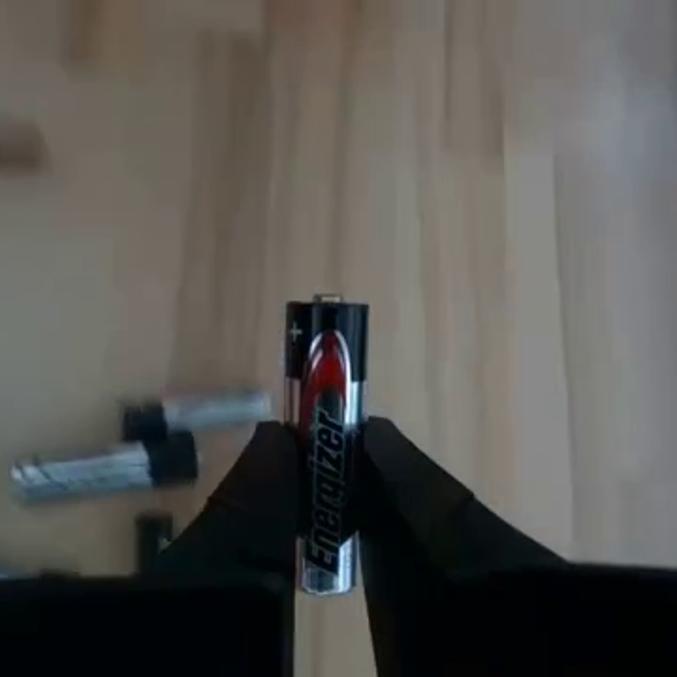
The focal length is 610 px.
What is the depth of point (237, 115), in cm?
19.9
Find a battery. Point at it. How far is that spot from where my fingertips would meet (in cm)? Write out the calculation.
Where the fingertips would meet: at (313, 445), depth ~ 10.9 cm
Battery: at (326, 322), depth ~ 9.9 cm
Forward = object depth - fingertip depth = 9.9 - 10.9 = -1.0 cm
Right of the fingertips ~ 0.1 cm
Down from the fingertips ~ -2.2 cm
Total distance = sqrt(forward**2 + right**2 + down**2) = sqrt((-1.0)**2 + 0.1**2 + (-2.2)**2) = 2.4 cm
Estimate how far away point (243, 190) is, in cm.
19.5
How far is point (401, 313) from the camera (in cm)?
20.4
